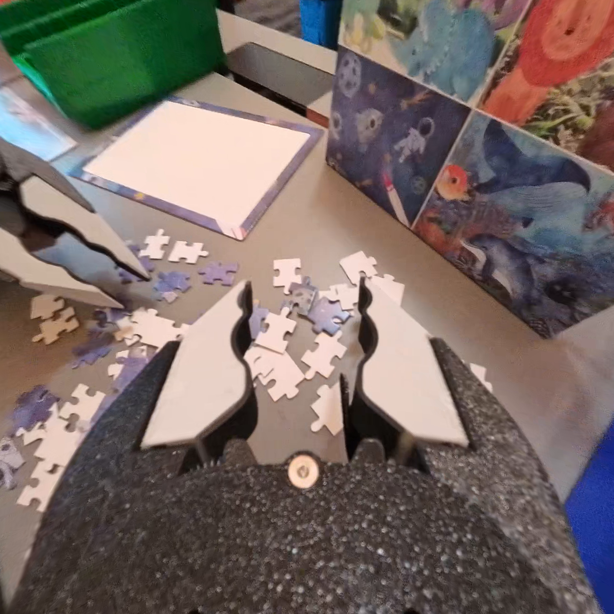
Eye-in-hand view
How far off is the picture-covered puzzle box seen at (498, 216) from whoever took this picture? In camera coordinates, the picture-covered puzzle box seen at (498, 216) has a depth of 19.9 centimetres.
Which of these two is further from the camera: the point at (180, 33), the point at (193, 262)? For the point at (180, 33) versus the point at (193, 262), the deeper object is the point at (180, 33).
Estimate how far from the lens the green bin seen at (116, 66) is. The z-distance from the camera to the green bin seen at (116, 66) is 37.3 centimetres.
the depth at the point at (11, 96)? The point at (11, 96) sits 47.8 centimetres from the camera.
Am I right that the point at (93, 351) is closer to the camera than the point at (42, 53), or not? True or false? True.
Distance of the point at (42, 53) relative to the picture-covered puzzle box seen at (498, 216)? distance from the picture-covered puzzle box seen at (498, 216) to the point at (42, 53) is roughly 54.8 centimetres
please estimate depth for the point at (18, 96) Seen from the camera, the point at (18, 96) lies at a depth of 47.9 centimetres.
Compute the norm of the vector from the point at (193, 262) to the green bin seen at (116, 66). Measured in 3D, the distance from the point at (193, 262) to the green bin seen at (116, 66) is 35.1 centimetres.
